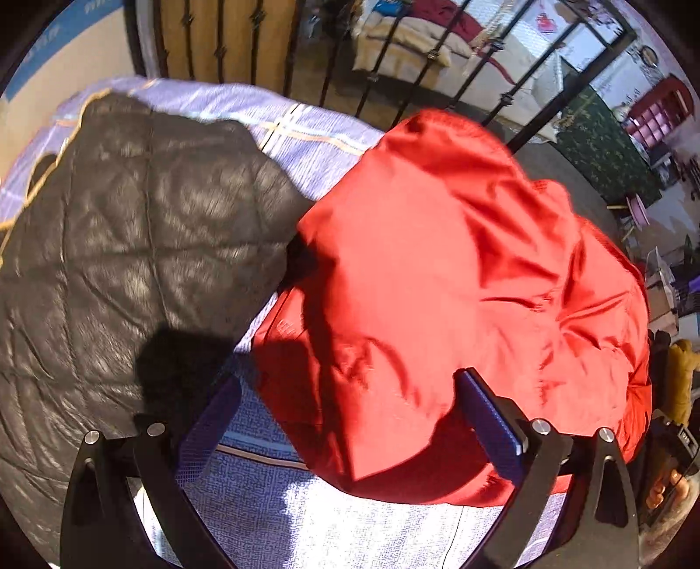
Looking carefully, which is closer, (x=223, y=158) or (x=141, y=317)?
(x=141, y=317)

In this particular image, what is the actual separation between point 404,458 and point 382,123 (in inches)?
47.99

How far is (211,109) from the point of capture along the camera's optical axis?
25.8 cm

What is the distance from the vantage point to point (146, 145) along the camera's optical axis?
13.1 cm

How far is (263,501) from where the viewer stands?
6.80 inches

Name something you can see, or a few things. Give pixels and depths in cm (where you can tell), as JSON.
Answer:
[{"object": "black quilted jacket", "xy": [131, 245], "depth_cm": 12.2}, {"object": "red jacket", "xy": [459, 284]}, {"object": "lilac checked bed cover", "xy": [306, 516], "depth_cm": 18.0}, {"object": "black iron railing", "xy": [380, 65]}]

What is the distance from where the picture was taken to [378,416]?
0.095m

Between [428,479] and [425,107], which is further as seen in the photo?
[425,107]

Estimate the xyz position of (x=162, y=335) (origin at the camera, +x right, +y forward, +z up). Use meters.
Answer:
(-0.111, 0.129, -0.025)

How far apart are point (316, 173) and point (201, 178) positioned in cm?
15.7

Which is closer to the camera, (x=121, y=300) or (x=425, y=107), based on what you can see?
(x=121, y=300)

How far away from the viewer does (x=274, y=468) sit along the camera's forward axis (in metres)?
0.185

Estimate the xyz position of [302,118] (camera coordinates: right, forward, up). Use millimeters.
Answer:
(-64, 297, 231)

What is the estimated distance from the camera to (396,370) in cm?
10.0

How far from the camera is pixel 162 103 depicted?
24.5 centimetres

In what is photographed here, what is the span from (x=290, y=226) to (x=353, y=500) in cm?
24.5

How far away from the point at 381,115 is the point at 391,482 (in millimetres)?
1284

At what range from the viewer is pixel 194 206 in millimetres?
142
